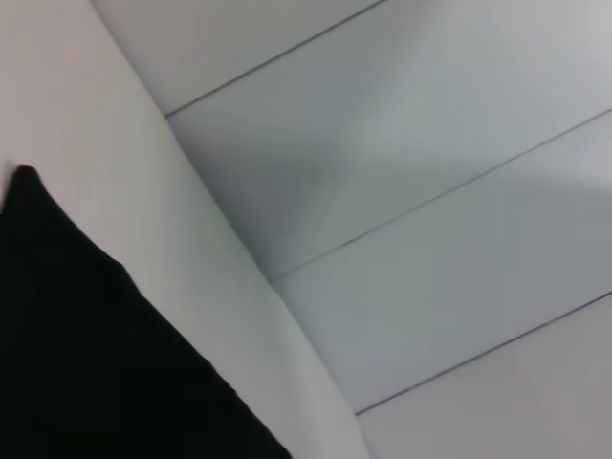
Q: How far does the camera sit from the surface at (50, 163)? (Unit: centimetres) Format: JSON
A: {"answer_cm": 44.4}
Q: does the camera sit more than 21cm from the black shirt at (87, 355)
Format: JSON
A: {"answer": true}
Q: I'd like the distance from the camera to the pale tiled floor at (430, 191). (Unit: centimetres) Format: JSON
A: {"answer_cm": 105.4}
Q: Not the pixel distance, the real one: how far is the black shirt at (87, 355) from the pale tiled floor at (430, 191)? (Unit: centimetres) Format: JSON
A: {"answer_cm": 80.7}
Q: Tell me how far into the scene the surface at (465, 342) sits, measured from the camera. (Unit: centimetres) Format: JSON
A: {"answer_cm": 119.0}
Q: Can you tell how far the surface at (72, 383) is from the camera? (Unit: centimetres) Format: JSON
A: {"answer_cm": 32.0}
Q: How far into the scene is the surface at (497, 286), counting from the camera? (Unit: centimetres) Format: JSON
A: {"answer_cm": 114.5}
